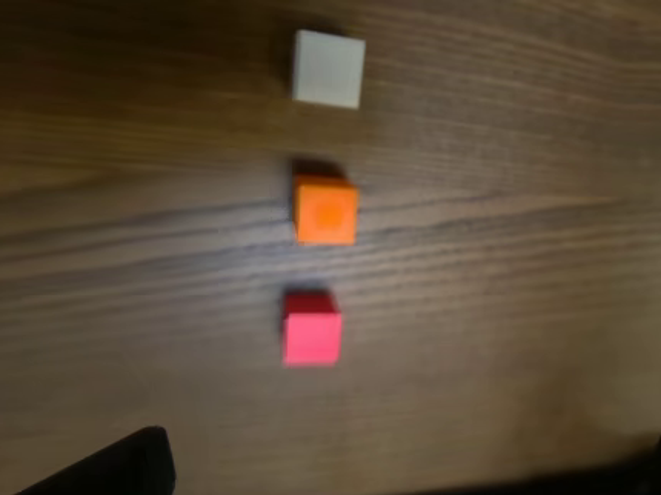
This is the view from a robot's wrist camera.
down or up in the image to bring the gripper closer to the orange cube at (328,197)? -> up
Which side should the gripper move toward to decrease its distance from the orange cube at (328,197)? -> left
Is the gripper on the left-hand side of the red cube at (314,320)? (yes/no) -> no
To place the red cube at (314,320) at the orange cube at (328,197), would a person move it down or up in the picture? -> up
